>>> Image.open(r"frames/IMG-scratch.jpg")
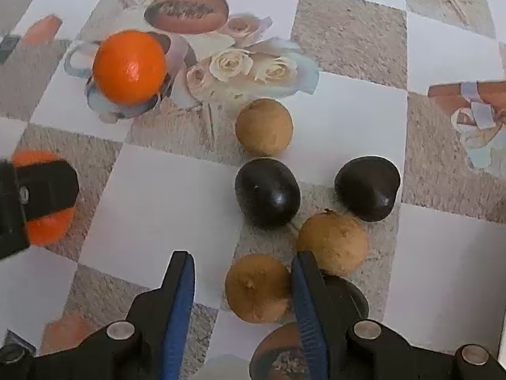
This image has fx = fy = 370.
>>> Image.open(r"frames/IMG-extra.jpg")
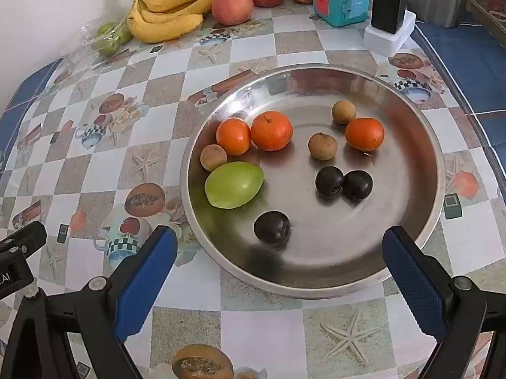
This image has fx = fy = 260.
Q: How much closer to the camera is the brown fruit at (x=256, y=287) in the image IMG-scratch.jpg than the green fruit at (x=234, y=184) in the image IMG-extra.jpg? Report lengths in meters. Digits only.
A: 0.091
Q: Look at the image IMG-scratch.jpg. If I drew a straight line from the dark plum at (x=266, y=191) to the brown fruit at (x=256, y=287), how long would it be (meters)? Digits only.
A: 0.035
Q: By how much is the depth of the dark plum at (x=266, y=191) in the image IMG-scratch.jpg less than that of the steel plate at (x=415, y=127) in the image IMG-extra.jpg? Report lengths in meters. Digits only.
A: 0.095
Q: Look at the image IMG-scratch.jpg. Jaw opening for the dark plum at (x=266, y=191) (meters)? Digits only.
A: 0.024
